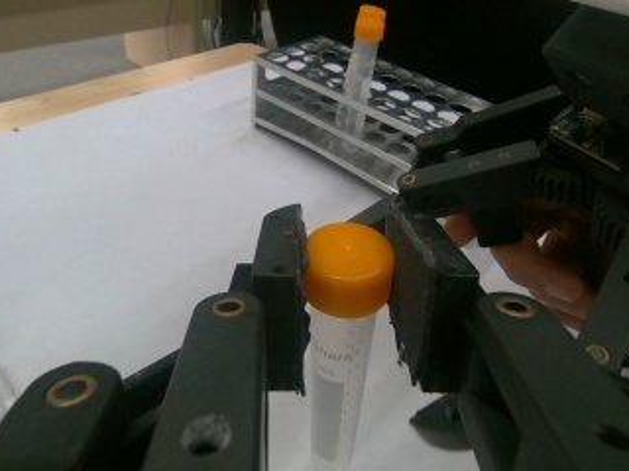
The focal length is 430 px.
The distance from the camera to point <140, 118> is 41.8 cm.
The camera is separated from point <594, 32> by 12.3 cm.
Measured in 3D, the distance from point <594, 32> to point <437, 181> is 6.2 cm.
In this image, the depth of point <437, 181> is roughly 15.8 cm.
Between point <130, 169> and point <30, 216>, the nearer to the camera turns out to be point <30, 216>.
